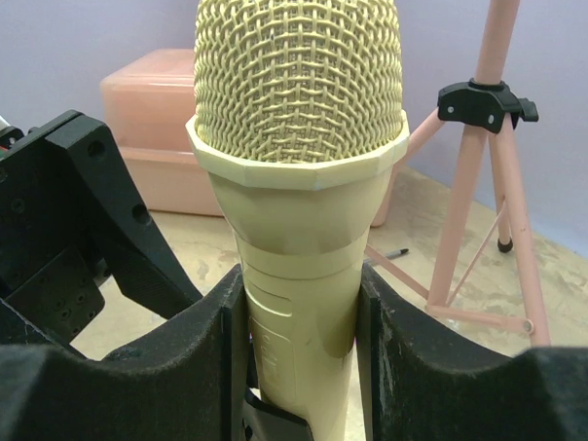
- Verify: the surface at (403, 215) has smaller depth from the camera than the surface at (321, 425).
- nope
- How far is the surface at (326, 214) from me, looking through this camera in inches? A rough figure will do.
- 3in
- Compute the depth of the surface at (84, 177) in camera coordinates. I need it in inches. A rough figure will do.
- 6in
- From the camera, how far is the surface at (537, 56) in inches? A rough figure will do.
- 23in
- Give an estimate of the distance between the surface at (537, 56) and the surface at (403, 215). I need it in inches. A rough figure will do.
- 11in
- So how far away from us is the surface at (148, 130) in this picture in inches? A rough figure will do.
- 23in
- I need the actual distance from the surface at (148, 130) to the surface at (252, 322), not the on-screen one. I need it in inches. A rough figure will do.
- 21in
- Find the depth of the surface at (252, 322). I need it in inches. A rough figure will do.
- 5in
